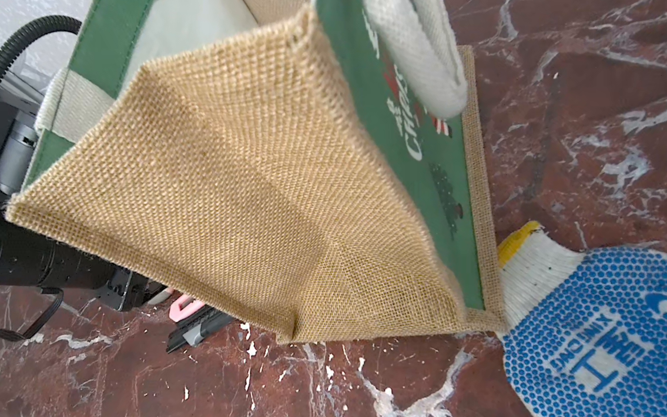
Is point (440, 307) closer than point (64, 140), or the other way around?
point (64, 140)

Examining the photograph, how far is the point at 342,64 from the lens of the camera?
13.3cm

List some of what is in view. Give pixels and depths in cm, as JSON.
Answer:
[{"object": "blue-dotted glove", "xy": [660, 387], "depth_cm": 23.6}]

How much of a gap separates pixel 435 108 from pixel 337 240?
102 mm

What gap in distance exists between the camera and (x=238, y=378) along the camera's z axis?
1.146 ft

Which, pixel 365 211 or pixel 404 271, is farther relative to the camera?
pixel 404 271

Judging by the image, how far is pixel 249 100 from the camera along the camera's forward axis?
14.8cm

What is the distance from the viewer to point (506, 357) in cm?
27.3

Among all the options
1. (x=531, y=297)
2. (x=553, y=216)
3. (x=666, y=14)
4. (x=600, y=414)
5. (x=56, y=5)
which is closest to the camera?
(x=600, y=414)

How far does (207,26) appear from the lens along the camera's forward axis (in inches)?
12.08

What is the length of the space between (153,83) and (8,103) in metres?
0.161

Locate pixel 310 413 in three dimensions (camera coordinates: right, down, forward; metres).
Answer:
(-0.019, 0.157, 0.310)

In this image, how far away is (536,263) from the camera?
291 millimetres

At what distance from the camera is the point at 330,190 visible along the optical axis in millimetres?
204

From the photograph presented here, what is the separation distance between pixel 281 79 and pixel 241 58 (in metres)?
0.014

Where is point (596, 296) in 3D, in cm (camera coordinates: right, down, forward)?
(16.7, 5.4, 26.8)

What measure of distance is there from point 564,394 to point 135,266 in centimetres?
26.7

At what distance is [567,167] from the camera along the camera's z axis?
1.045 ft
